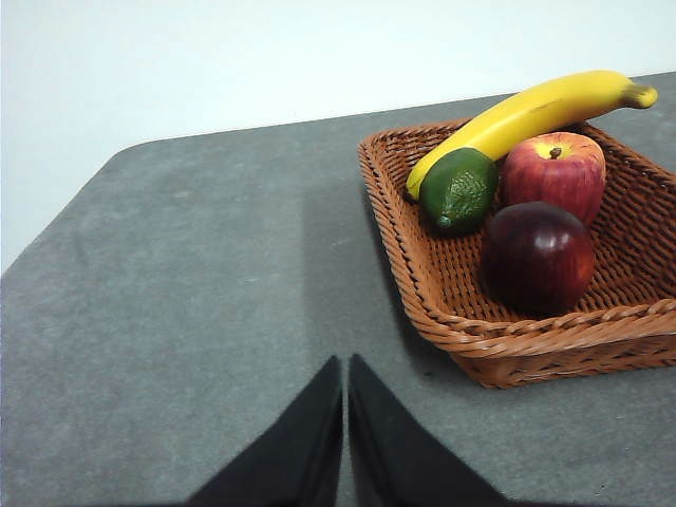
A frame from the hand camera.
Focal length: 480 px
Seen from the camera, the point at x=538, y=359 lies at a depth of 229 millimeters.
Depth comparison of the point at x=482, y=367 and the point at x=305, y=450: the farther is the point at x=482, y=367.
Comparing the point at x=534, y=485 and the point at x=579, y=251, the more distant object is the point at x=579, y=251.
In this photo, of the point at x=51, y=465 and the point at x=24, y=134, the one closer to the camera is the point at x=51, y=465.
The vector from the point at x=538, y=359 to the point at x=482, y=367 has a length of 26 millimeters.
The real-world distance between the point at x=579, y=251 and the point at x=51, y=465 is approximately 301 millimeters.
